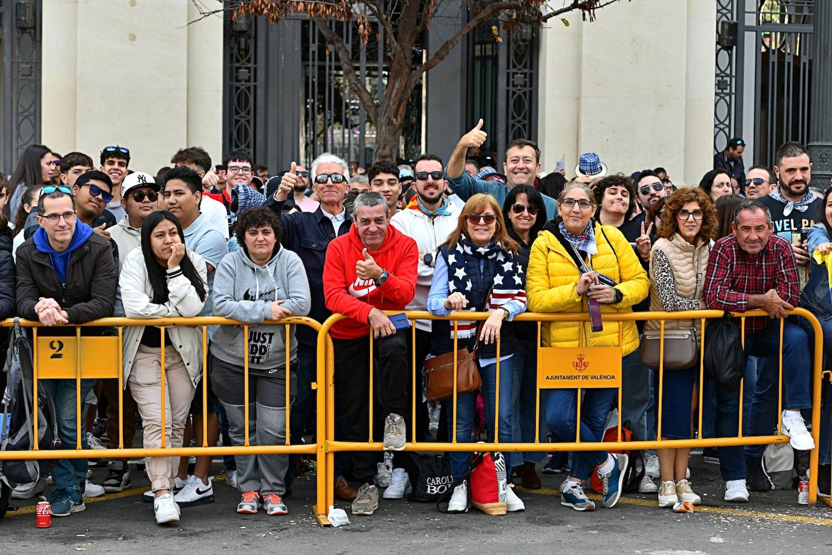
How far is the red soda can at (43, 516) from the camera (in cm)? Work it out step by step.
Opposite edges: (43, 501), (43, 528)
Actual span ≈ 16.0 cm
Apparent span = 528 - 501 = 27 px
Focal length ≈ 1130 px
Depth = focal length · actual span / apparent span = 1130 · 16.0 / 27 = 669.6 cm
